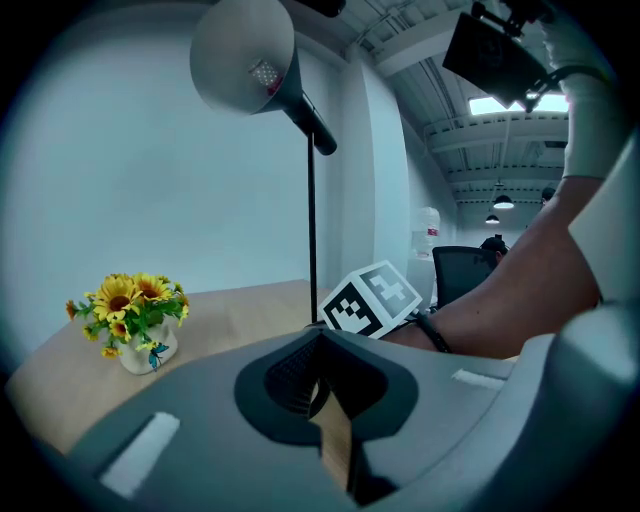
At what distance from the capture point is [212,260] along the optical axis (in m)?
0.562

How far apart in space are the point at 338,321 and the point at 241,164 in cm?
75.5

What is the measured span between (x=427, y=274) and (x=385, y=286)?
4.461 ft

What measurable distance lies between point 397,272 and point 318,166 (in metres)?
0.876

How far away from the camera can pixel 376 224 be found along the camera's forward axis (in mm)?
808

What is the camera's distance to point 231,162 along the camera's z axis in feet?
1.839

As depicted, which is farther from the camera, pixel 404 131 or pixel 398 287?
pixel 404 131

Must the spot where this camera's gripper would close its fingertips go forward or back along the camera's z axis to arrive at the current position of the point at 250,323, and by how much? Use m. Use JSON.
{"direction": "forward", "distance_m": 0.257}

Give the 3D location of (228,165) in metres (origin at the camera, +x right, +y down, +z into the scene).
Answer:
(-0.406, -0.398, 0.556)

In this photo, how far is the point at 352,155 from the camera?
87.9 centimetres

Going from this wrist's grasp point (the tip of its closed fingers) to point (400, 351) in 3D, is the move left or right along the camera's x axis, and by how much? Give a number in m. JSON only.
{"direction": "right", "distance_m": 0.038}

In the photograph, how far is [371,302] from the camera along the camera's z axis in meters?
0.129

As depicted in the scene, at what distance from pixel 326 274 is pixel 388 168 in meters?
0.810

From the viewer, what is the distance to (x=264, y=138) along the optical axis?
0.629m

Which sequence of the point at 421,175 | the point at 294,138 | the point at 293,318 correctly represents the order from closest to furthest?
the point at 293,318, the point at 294,138, the point at 421,175

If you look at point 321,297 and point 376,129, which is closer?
point 321,297

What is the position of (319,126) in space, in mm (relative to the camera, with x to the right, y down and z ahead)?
(0, -232, 224)

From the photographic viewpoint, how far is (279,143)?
26.68 inches

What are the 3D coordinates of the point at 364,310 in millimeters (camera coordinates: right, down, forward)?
(42, 53, 134)

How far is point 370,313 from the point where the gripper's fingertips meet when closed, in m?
0.043

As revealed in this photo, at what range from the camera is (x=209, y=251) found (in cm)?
55.3

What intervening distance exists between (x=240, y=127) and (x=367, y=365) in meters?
0.924

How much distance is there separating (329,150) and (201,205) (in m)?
0.558

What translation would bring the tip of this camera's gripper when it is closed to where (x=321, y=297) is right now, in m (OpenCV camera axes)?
(-0.001, 0.113, 0.459)

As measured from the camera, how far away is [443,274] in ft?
2.252

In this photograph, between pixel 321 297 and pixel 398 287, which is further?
pixel 321 297

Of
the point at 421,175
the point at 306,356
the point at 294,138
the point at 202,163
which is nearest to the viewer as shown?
the point at 306,356
